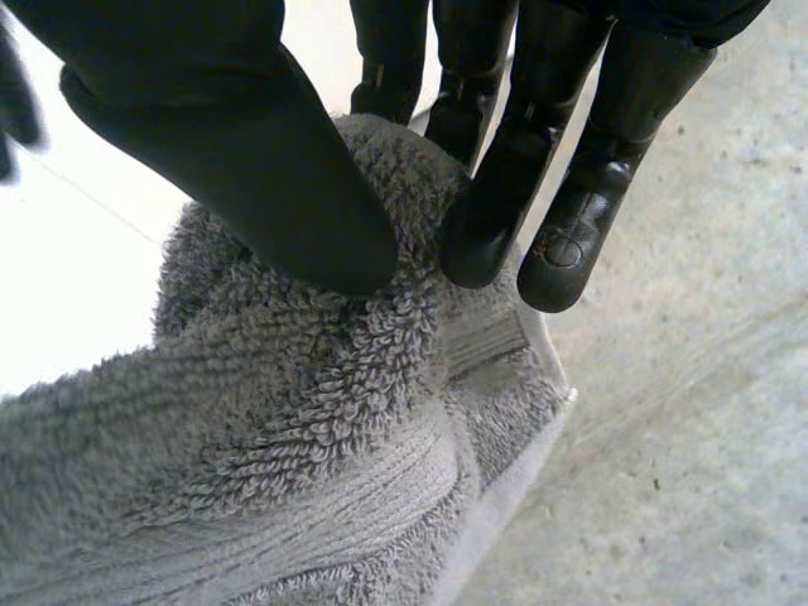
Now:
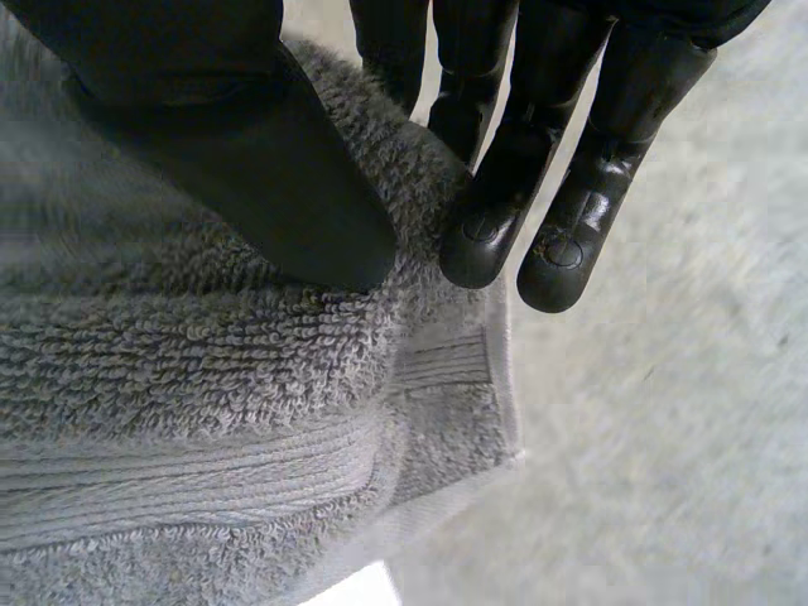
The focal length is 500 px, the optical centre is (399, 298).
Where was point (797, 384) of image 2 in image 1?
out of view
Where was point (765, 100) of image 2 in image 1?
out of view
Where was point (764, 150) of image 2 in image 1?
out of view
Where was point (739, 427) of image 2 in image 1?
out of view
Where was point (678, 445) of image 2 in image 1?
out of view
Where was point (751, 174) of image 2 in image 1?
out of view
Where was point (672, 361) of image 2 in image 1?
out of view
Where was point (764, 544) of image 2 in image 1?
out of view
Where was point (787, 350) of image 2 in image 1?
out of view
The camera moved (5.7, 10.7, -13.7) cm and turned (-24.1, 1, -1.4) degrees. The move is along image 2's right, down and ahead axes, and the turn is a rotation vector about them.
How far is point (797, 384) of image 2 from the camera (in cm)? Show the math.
Same point in image 1: out of view, so can't triangulate
Estimated depth: about 57.5 cm
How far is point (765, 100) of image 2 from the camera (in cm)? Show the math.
Same point in image 1: out of view, so can't triangulate
Estimated depth: about 59.8 cm
